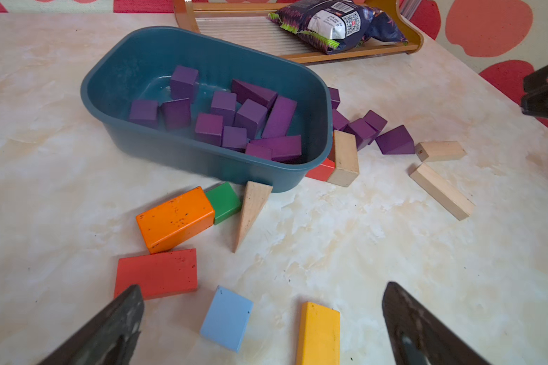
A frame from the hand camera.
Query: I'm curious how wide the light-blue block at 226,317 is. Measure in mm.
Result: 29 millimeters
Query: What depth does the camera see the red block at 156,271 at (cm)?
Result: 18.8 centimeters
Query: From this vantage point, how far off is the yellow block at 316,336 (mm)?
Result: 184 millimeters
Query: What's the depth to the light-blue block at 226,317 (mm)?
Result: 167 millimeters
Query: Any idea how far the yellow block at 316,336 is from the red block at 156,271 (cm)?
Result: 13.5 centimeters
